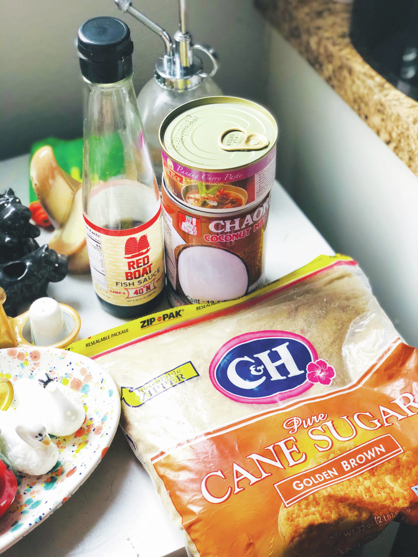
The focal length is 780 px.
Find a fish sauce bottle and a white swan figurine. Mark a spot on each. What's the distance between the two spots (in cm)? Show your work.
Fish sauce bottle: pixel (118, 177), depth: about 55.3 cm
White swan figurine: pixel (50, 404), depth: about 48.1 cm
Gap in the image plane: about 15.3 cm
Depth gap = 55.3 - 48.1 = 7.2 cm
Distance = sqrt(gap in the image plane^2 + depth gap^2) = sqrt(15.3^2 + 7.2^2) = 16.9 cm
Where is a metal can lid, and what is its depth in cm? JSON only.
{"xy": [218, 133], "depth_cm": 50.5}
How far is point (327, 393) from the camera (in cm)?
49.6
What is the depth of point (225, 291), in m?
0.546
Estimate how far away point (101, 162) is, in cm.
54.9
